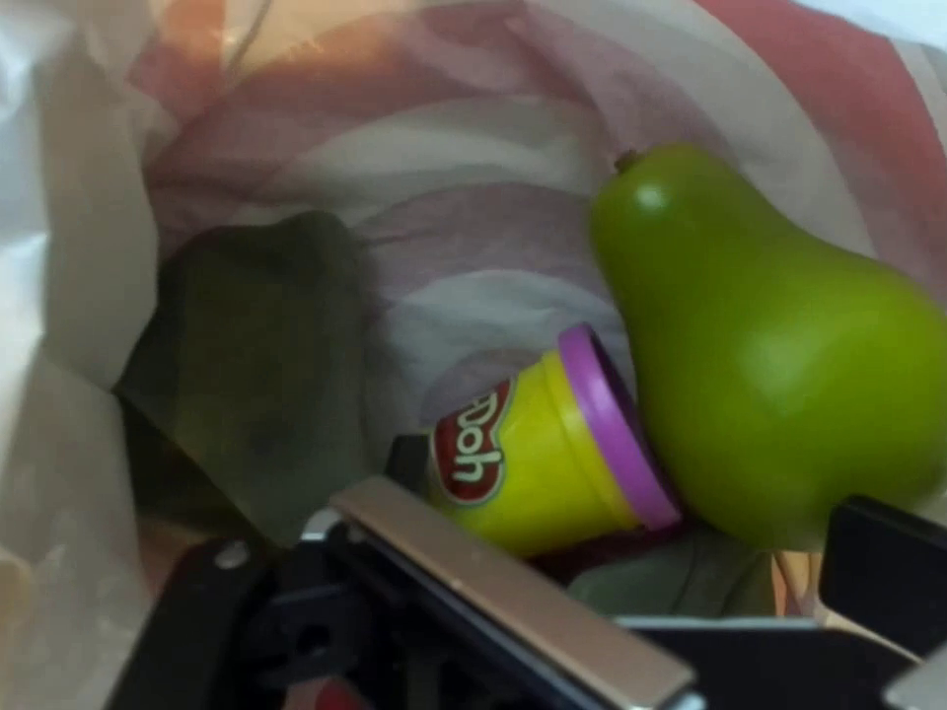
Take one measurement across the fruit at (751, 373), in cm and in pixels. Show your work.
Physical span: about 5.6 cm
Endpoints: (678, 489), (832, 246)
Span in the image = sqrt((832 - 678)^2 + (489 - 246)^2) = 288 px
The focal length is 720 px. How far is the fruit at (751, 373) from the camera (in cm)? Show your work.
Distance from the camera = focal length * physical span / span in the image = 720 * 5.6 / 288 = 14.0 cm
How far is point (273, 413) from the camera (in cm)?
16.8
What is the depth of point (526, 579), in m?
0.092
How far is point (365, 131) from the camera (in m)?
0.181
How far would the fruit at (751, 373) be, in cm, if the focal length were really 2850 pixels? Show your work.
Distance from the camera = focal length * physical span / span in the image = 2850 * 5.6 / 288 = 55.4 cm
